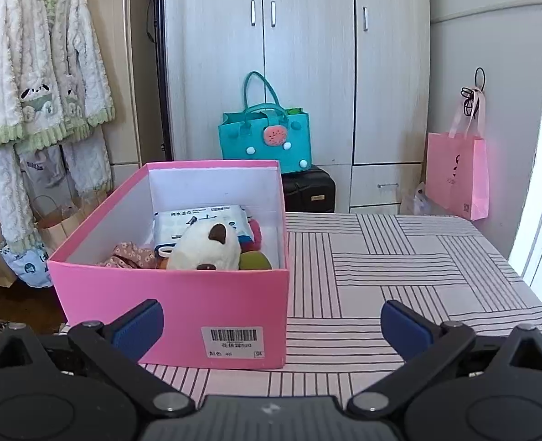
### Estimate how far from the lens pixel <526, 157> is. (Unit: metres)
approx. 0.747 m

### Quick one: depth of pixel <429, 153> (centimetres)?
approx. 117.3 cm

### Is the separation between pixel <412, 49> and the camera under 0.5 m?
no

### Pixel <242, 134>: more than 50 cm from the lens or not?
yes

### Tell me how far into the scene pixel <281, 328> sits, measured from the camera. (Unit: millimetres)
approx. 259 mm

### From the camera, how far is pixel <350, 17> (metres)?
approx. 1.090 m

